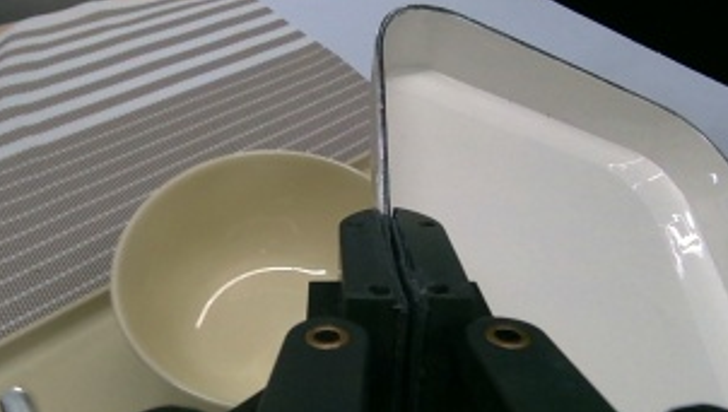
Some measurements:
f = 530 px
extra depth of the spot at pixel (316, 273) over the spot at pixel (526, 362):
20.6 cm
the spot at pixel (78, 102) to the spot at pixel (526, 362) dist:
36.3 cm
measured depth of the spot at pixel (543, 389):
6.2 cm
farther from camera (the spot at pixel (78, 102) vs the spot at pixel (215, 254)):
the spot at pixel (78, 102)
